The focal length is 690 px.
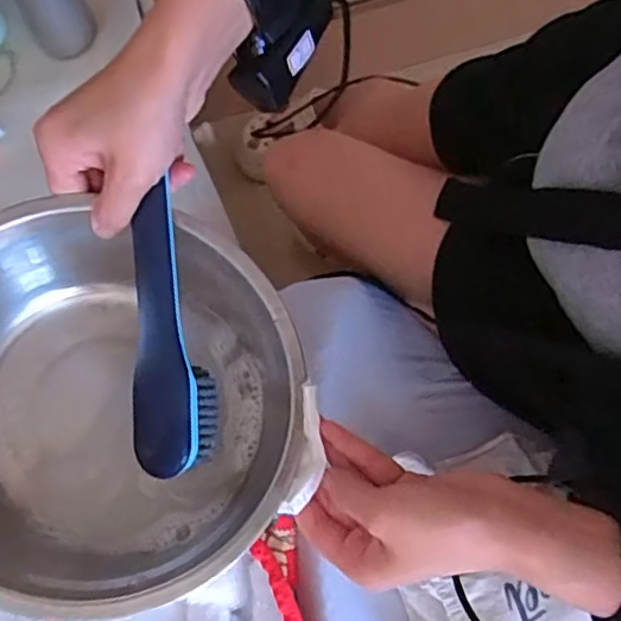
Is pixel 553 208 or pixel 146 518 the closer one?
pixel 146 518

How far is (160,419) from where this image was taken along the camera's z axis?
14.97 inches

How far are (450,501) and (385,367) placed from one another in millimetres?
226

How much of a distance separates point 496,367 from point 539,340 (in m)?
0.064

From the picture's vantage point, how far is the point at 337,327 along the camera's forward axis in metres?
0.552

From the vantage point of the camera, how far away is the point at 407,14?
1.258 metres

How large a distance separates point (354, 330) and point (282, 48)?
0.232 m

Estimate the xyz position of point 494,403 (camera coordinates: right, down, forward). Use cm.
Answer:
(14.9, 7.6, 55.6)

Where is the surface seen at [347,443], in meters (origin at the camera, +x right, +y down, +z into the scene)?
(0.020, 0.074, 0.376)

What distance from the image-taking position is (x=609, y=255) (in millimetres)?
401

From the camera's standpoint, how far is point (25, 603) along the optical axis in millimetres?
332

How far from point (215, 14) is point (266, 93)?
66 mm

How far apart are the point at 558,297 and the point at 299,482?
210 mm

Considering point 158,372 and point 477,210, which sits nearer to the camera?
point 158,372

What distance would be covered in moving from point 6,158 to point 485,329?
21.22 inches

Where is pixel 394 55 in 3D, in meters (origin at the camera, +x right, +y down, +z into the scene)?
(0.159, -0.478, 1.338)

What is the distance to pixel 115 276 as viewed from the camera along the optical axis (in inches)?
17.15

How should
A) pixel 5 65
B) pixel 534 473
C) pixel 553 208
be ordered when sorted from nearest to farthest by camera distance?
pixel 553 208 < pixel 534 473 < pixel 5 65

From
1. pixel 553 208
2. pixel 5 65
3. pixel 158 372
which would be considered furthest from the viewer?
pixel 5 65

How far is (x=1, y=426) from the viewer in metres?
0.414

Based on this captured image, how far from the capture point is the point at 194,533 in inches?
15.41

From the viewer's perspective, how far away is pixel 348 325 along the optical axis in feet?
1.820

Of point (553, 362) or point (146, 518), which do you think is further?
point (553, 362)
